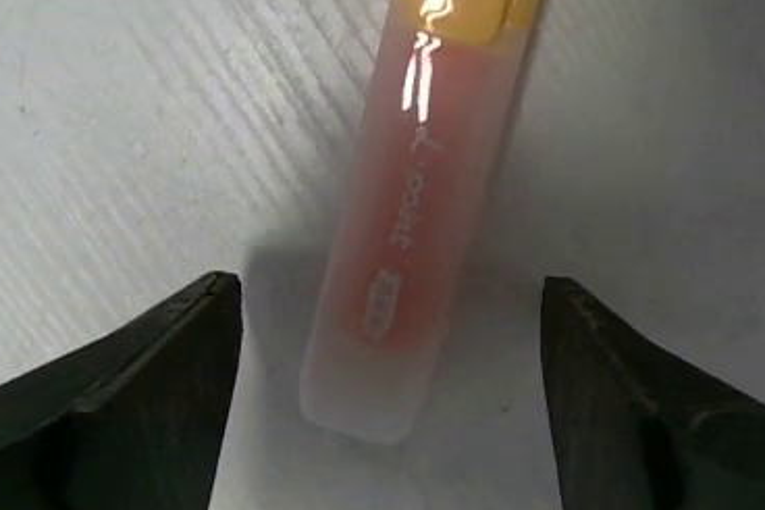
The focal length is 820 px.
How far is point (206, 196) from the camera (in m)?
0.16
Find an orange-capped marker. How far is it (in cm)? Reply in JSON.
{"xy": [443, 115], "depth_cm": 13.8}
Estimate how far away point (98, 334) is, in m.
0.17
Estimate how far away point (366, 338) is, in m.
0.15
